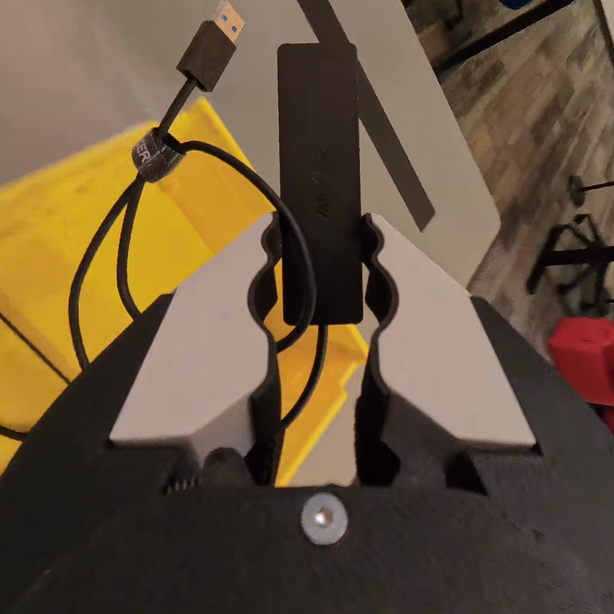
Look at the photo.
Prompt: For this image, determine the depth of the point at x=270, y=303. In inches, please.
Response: Around 4.3 in.

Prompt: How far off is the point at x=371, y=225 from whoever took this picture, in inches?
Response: Around 4.7 in.

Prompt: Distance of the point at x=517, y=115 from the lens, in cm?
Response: Around 210.9 cm.

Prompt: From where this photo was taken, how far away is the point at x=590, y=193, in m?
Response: Around 2.801 m.

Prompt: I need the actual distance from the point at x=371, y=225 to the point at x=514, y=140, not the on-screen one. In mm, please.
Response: Around 2490 mm.

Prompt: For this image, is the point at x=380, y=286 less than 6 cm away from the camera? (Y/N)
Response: N.

